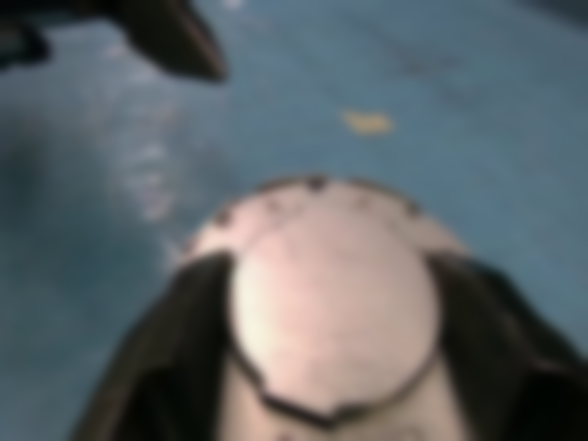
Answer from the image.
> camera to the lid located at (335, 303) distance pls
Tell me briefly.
Close to 91 mm.
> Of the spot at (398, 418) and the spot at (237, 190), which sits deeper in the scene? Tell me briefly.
The spot at (237, 190), I'd say.
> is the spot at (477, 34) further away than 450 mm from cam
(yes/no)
no
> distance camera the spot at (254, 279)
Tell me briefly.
96 mm, roughly.
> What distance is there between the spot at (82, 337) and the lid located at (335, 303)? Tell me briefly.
I get 102 mm.
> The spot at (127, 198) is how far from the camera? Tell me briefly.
Estimated at 176 mm.
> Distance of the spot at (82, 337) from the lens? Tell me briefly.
The depth is 134 mm.
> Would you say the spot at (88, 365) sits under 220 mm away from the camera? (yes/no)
yes
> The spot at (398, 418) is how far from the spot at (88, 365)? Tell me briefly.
Close to 109 mm.
